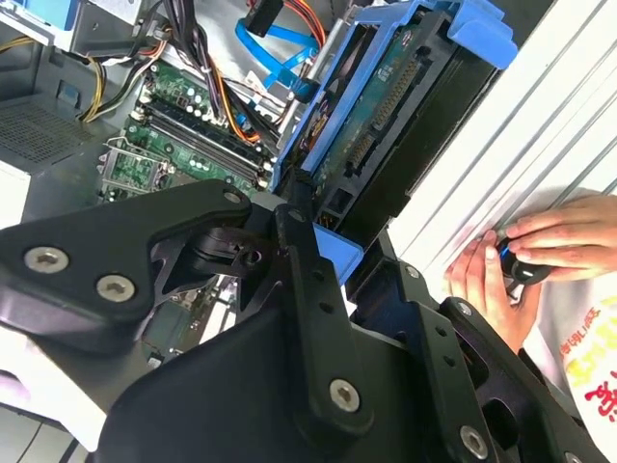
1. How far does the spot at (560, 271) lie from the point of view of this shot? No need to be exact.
Looks like 17 inches.
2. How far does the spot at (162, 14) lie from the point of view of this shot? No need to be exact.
Looks like 13 inches.
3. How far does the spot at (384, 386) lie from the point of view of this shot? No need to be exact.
Looks like 3 inches.
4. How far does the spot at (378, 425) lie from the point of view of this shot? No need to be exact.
Looks like 3 inches.
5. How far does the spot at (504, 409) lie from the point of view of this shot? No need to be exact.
Looks like 4 inches.
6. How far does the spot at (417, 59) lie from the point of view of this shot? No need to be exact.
Looks like 4 inches.
